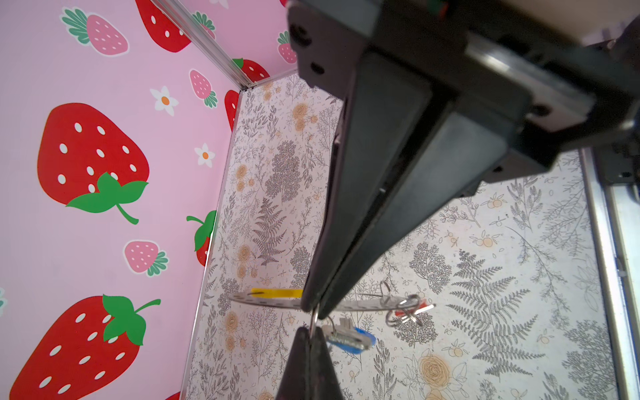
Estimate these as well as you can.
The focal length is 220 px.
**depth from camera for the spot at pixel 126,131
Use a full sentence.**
The range from the camera to the spot at pixel 126,131 is 477 millimetres.

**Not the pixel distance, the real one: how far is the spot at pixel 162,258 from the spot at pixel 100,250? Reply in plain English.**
Straight-line distance, the spot at pixel 162,258 to the spot at pixel 100,250: 118 millimetres.

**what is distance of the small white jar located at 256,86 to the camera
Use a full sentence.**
This image doesn't seem to have a small white jar in it.

